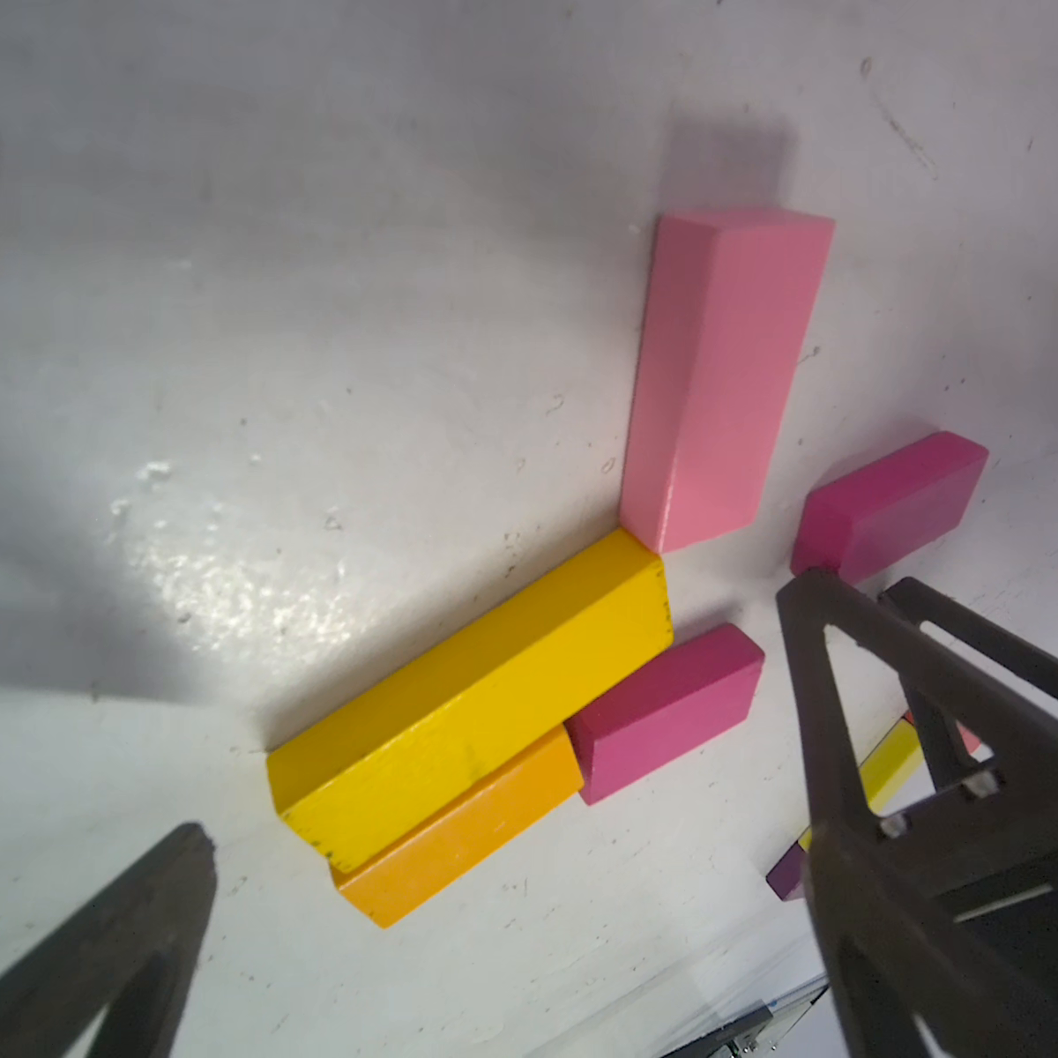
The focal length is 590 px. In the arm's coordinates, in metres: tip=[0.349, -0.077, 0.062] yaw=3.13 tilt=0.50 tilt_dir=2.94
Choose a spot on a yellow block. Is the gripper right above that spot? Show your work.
Yellow block: at (472, 706)
Spot straight below the gripper: (444, 716)
Offset right in the image: about 0.006 m
Offset up in the image: about 0.000 m
Image right, in the arm's axes = (cos(yaw), sin(yaw)) = (cos(3.13), sin(3.13)) = (-1.000, 0.012)
Image up, in the arm's axes = (-sin(yaw), cos(yaw)) = (-0.012, -1.000)
Move = offset right * image right + offset up * image up = 0.006 * (-1.000, 0.012) + 0.000 * (-0.012, -1.000) = (-0.006, 0.000) m
Target = tip + move = (0.349, -0.077) + (-0.006, 0.000) = (0.343, -0.077) m
Distance to move = sqrt((-0.006)^2 + 0.000^2) = 0.006 m
Lined up (within 0.02 m)? 0.006 < 0.02, so yes
